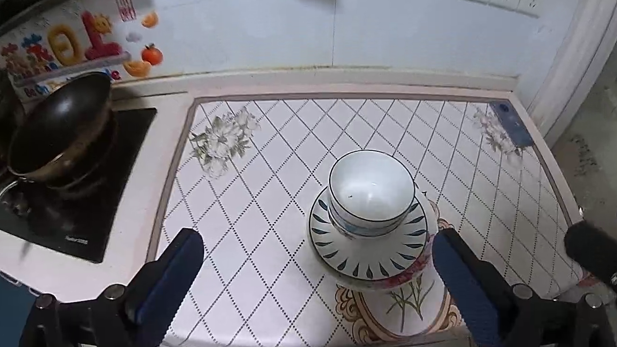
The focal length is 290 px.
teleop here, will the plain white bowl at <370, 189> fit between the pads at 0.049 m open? No.
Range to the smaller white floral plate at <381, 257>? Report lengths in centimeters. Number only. 40.3
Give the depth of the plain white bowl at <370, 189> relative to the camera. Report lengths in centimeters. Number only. 41.1
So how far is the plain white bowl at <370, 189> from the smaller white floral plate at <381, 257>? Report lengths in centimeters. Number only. 10.6
